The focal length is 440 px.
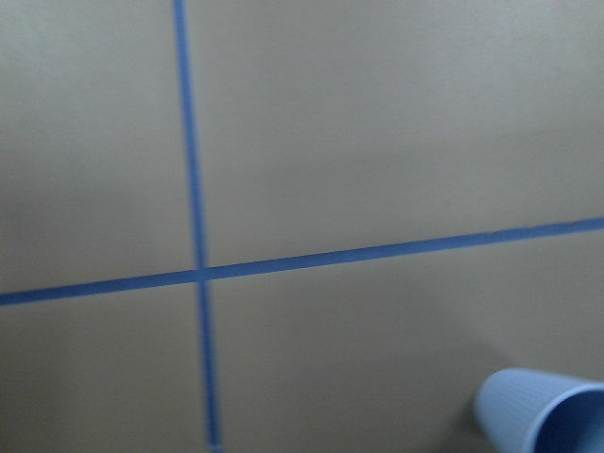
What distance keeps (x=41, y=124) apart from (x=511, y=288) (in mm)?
409

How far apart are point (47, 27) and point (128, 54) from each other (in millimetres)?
77

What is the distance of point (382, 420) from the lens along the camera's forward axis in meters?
0.339

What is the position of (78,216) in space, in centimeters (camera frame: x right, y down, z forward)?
(-18.3, -1.0, 35.9)

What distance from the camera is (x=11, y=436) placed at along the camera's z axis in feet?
1.120

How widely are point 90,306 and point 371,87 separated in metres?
0.291

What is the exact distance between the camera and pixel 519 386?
30.1 centimetres

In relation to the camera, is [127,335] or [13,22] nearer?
[127,335]

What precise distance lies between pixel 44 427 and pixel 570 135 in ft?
1.585

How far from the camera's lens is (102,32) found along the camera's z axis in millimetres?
377

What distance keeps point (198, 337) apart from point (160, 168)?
141 millimetres

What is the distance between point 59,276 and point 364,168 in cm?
26.2

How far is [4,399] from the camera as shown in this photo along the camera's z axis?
1.131 ft

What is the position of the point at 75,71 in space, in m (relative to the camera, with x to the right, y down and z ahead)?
(-0.193, -0.135, 0.373)

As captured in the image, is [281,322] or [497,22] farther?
[497,22]

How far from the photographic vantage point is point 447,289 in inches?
13.75

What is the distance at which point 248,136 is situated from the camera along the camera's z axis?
1.196 feet

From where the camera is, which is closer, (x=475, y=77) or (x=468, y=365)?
(x=468, y=365)

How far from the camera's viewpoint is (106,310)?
0.351 m

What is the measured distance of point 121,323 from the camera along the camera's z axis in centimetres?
35.0

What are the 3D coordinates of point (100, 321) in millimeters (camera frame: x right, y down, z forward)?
(-161, 74, 350)
